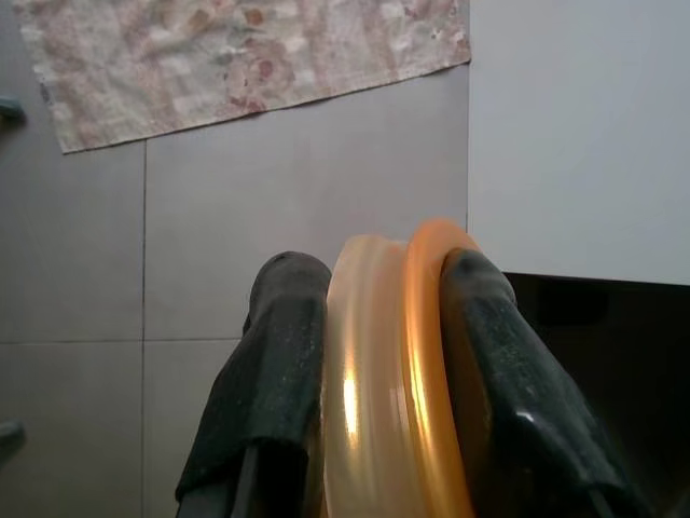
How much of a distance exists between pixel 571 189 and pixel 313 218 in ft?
1.137

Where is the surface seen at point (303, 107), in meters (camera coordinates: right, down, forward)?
(-0.065, -0.222, 0.640)

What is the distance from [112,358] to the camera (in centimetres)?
62.5

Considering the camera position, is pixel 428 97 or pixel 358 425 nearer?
pixel 358 425

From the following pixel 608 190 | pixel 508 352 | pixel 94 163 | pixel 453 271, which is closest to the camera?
pixel 508 352

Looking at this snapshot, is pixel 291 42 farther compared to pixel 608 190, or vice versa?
pixel 291 42

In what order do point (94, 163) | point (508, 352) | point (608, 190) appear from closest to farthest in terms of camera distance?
point (508, 352)
point (608, 190)
point (94, 163)

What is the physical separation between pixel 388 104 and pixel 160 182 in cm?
35.4

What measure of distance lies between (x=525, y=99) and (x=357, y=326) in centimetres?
58.8

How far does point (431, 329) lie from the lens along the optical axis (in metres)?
0.072

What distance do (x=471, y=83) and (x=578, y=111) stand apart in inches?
9.80

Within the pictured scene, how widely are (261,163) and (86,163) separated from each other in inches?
9.16

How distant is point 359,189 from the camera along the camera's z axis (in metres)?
0.667

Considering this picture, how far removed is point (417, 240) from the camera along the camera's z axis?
91mm

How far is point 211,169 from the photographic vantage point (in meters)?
0.622

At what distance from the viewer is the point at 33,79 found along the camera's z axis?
0.566 metres

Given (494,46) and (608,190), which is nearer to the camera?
(608,190)

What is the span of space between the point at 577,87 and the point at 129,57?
0.564m

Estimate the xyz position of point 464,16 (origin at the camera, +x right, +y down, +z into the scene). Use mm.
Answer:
(180, -377, 676)

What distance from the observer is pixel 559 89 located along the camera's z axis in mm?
507

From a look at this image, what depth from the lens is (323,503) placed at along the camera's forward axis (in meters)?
0.062

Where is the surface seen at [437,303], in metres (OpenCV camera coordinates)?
(0.016, 0.008, 0.078)

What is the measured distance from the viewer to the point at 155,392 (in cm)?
63.9
